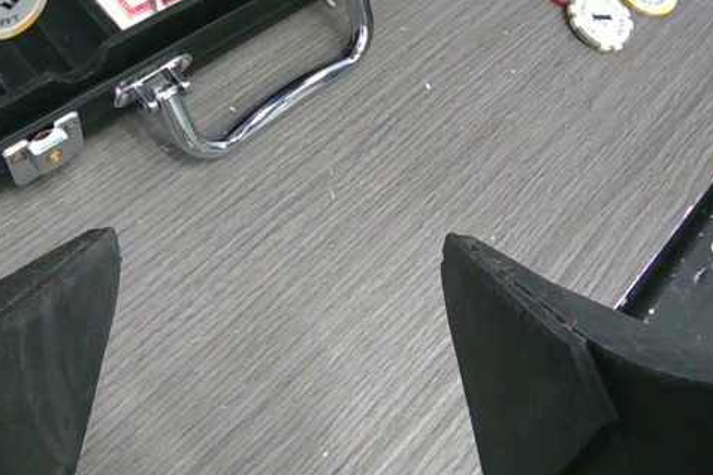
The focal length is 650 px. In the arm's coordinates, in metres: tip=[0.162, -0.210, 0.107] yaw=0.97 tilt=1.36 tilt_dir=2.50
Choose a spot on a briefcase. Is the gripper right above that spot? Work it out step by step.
Briefcase: at (32, 88)
Where the gripper would land: (223, 343)
Error right in the picture: about -0.073 m
Error up in the picture: about 0.070 m
Picture right, in the arm's axes = (cos(yaw), sin(yaw)) = (cos(0.97), sin(0.97)) = (0.565, 0.825)
Picture up, in the arm's axes = (-sin(yaw), cos(yaw)) = (-0.825, 0.565)
Move = error right * picture right + error up * picture up = -0.073 * (0.565, 0.825) + 0.070 * (-0.825, 0.565) = (-0.099, -0.021) m
Goal = tip + move = (0.162, -0.210) + (-0.099, -0.021) = (0.063, -0.231) m
Length of the move = sqrt((-0.099)^2 + (-0.021)^2) = 0.101 m
Lined up (within 0.02 m)? 0.101 >= 0.02, so no
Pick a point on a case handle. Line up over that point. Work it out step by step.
Case handle: at (160, 88)
Where the gripper would land: (223, 343)
Error right in the picture: about -0.032 m
Error up in the picture: about 0.084 m
Picture right, in the arm's axes = (cos(yaw), sin(yaw)) = (cos(0.97), sin(0.97)) = (0.565, 0.825)
Picture up, in the arm's axes = (-sin(yaw), cos(yaw)) = (-0.825, 0.565)
Move = error right * picture right + error up * picture up = -0.032 * (0.565, 0.825) + 0.084 * (-0.825, 0.565) = (-0.087, 0.021) m
Goal = tip + move = (0.162, -0.210) + (-0.087, 0.021) = (0.075, -0.189) m
Length of the move = sqrt((-0.087)^2 + 0.021^2) = 0.089 m
Lined up before the move (within 0.02 m)? 0.089 >= 0.02, so no
